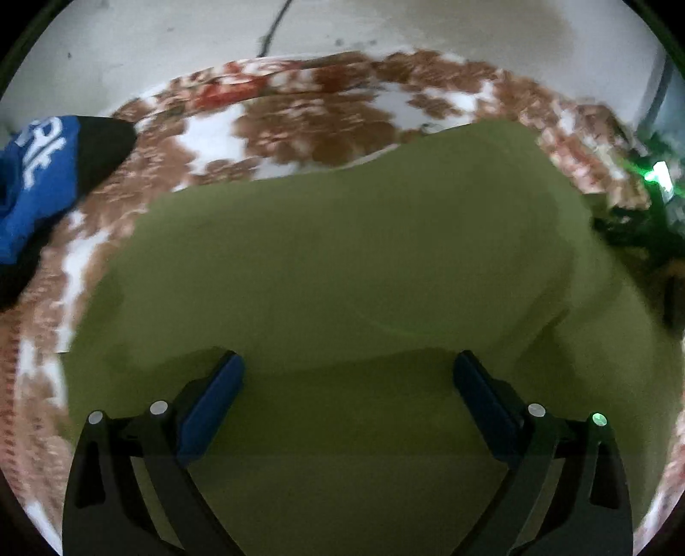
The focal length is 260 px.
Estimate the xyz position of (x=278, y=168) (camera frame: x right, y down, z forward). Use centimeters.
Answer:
(-6.9, -11.6, 24.3)

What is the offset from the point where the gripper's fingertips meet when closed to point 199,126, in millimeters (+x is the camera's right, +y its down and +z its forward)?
(-194, -241, 132)

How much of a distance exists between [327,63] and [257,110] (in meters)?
0.169

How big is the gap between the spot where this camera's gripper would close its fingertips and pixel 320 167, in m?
0.198

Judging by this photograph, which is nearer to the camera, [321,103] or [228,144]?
[228,144]

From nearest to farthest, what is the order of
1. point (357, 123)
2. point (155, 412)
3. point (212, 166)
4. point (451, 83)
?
point (155, 412) < point (212, 166) < point (357, 123) < point (451, 83)

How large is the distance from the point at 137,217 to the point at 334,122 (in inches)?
10.02

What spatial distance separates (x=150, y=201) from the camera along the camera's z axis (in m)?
0.218

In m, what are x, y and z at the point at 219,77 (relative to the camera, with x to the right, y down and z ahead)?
(-0.216, -0.350, 0.306)

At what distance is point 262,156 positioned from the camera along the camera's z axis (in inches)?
9.95

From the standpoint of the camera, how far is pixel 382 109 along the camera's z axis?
0.314 meters

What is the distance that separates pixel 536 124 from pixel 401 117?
0.307 m

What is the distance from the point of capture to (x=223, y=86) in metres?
0.294

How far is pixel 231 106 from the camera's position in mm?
276

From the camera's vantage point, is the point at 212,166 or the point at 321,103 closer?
the point at 212,166

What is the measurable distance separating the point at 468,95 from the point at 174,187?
475mm

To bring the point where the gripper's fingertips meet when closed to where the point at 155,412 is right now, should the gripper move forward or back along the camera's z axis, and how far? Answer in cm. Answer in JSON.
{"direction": "back", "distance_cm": 6.8}

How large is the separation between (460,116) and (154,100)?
527mm

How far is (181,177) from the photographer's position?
0.775 ft

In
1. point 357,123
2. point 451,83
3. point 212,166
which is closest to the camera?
point 212,166

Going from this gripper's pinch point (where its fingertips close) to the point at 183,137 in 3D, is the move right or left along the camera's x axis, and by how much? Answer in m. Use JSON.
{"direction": "left", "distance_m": 0.212}

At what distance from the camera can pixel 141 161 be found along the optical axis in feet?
0.791

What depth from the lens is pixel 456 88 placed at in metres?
0.340

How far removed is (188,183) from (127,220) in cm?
8.1

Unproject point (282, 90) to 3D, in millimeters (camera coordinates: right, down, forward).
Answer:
(-93, -280, 300)

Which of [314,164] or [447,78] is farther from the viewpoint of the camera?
[447,78]

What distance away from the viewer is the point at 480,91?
34.4 cm
